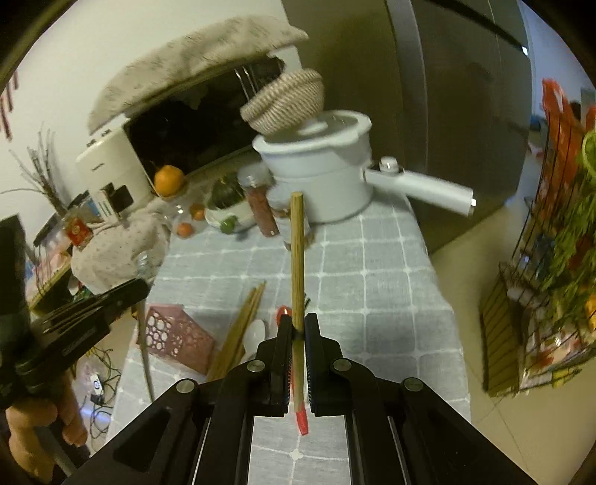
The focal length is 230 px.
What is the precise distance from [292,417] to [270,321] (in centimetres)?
15.1

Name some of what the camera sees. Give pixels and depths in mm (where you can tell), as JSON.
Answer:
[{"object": "single wooden chopstick", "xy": [297, 257]}, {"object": "white spoon", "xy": [256, 332], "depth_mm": 335}]

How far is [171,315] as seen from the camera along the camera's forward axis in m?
0.29

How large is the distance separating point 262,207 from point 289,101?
204mm

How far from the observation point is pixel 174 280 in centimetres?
45.7

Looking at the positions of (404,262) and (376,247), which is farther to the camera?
(376,247)

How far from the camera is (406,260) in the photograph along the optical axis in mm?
351

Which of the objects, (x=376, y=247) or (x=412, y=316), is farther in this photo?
(x=376, y=247)

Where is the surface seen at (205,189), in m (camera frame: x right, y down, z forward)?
(-0.272, -0.209, 0.599)

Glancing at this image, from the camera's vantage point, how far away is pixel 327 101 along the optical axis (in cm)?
66.4

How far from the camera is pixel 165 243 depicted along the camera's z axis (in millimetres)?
631

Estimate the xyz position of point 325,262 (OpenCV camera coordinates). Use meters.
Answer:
(0.044, 0.001, 0.396)

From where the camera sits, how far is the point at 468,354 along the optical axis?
0.46 meters

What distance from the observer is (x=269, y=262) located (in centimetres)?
42.8

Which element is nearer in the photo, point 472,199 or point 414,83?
point 472,199

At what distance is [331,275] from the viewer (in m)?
0.38

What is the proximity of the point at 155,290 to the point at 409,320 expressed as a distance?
0.51 metres

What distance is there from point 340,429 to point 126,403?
15.11 inches
